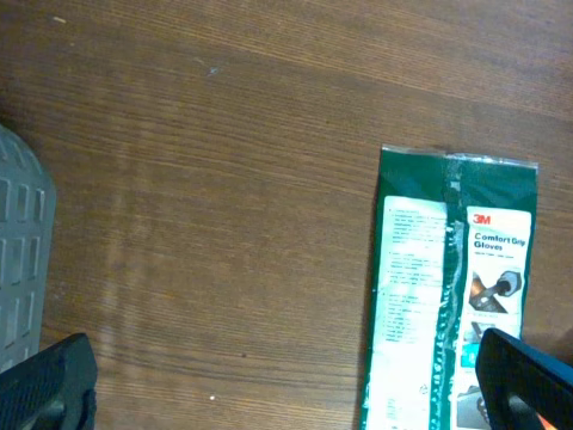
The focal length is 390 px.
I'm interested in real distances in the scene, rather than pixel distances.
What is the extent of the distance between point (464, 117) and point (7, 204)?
0.353 m

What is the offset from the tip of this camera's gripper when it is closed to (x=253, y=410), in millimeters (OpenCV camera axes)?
(-26, 124, 218)

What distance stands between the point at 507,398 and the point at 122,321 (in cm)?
29.0

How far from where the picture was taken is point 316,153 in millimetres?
328

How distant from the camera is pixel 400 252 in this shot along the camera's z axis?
319 millimetres

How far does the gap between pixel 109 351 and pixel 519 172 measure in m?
0.378

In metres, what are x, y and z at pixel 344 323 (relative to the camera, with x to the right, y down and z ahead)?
(0.048, 0.090, 0.323)

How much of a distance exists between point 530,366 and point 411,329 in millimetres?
250

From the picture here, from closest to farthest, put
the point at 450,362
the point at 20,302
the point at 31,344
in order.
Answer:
the point at 20,302 < the point at 31,344 < the point at 450,362

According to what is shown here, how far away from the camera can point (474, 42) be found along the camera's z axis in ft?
1.133

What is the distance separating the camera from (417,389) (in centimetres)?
31.3

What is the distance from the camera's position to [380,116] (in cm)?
33.4

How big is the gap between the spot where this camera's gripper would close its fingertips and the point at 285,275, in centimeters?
22.6

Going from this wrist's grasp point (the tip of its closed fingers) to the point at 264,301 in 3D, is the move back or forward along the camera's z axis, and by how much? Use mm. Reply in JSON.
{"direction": "forward", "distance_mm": 223}

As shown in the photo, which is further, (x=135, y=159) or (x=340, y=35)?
(x=340, y=35)

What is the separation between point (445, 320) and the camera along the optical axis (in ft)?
1.035

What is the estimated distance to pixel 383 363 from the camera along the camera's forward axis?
317 mm

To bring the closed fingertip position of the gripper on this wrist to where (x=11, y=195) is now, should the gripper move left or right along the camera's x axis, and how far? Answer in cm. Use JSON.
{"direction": "left", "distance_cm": 16.7}

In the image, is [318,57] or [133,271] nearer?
[133,271]

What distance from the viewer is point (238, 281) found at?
317mm

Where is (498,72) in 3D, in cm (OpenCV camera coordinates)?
(19.1, -12.9, 34.6)

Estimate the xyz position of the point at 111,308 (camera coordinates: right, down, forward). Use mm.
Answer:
(-139, 74, 307)

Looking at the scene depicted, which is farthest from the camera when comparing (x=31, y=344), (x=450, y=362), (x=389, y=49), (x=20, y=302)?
(x=389, y=49)

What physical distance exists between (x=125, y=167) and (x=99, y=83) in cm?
7.3

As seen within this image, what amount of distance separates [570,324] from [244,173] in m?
0.318

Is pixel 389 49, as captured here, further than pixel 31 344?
Yes

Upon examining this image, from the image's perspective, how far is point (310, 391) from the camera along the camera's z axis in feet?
1.043
